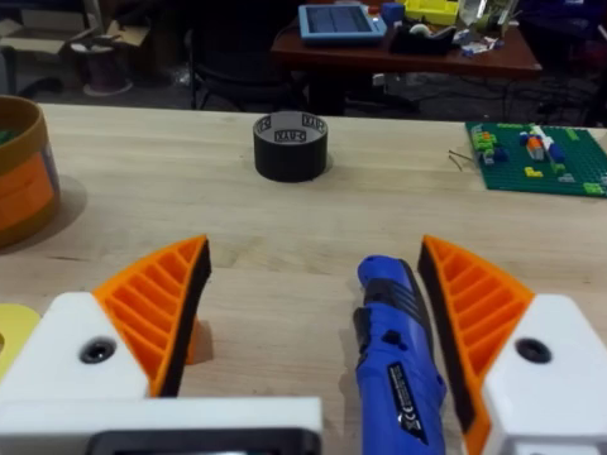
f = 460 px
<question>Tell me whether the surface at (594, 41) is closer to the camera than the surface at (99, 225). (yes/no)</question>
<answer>No</answer>
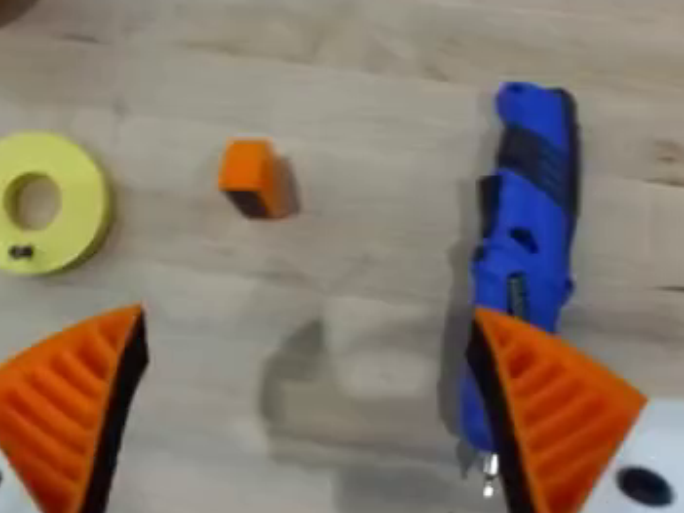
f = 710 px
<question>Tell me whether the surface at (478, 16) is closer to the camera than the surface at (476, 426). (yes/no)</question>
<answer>No</answer>
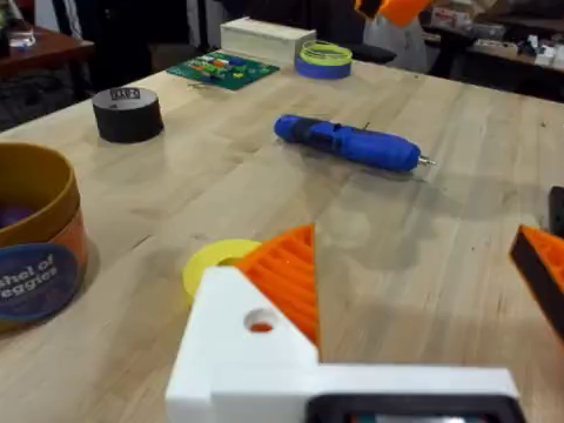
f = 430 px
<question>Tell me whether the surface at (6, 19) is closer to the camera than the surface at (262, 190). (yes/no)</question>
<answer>No</answer>
